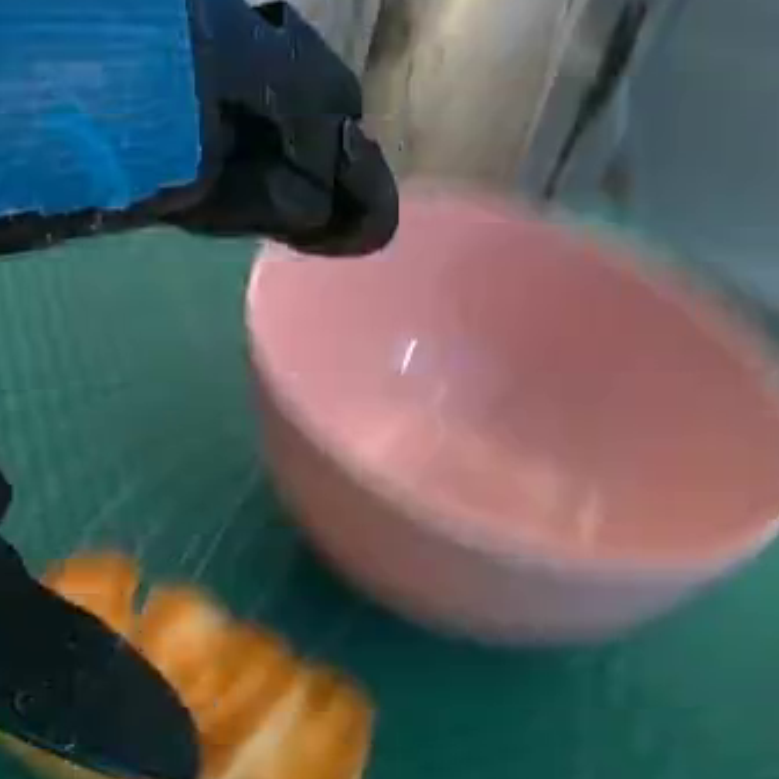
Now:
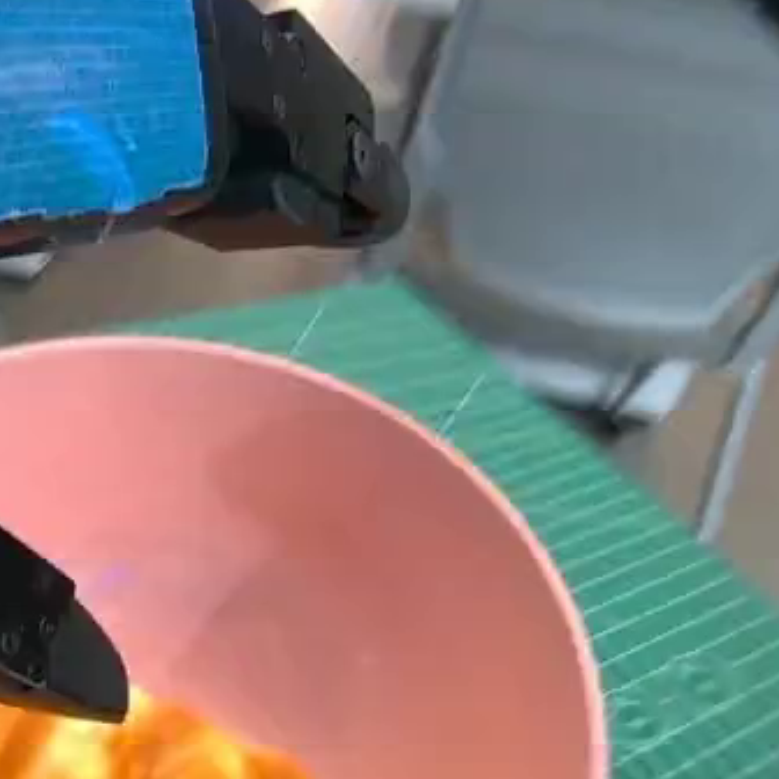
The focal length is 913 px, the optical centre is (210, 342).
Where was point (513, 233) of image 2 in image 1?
[693, 202]
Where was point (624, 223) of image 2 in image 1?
out of view
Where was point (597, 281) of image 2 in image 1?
[770, 257]
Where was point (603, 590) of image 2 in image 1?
out of view
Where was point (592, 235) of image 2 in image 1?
[773, 212]
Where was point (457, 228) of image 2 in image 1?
[639, 193]
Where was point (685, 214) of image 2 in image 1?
out of view
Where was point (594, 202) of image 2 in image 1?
out of view
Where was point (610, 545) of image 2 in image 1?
out of view
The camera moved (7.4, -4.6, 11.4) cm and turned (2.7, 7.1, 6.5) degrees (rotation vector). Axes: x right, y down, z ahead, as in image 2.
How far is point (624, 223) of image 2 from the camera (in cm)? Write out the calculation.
Match in image 1: out of view, so can't triangulate
Depth by eye ≈ 96.6 cm
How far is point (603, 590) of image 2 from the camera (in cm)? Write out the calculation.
Match in image 1: out of view, so can't triangulate
Depth by eye ≈ 35.2 cm
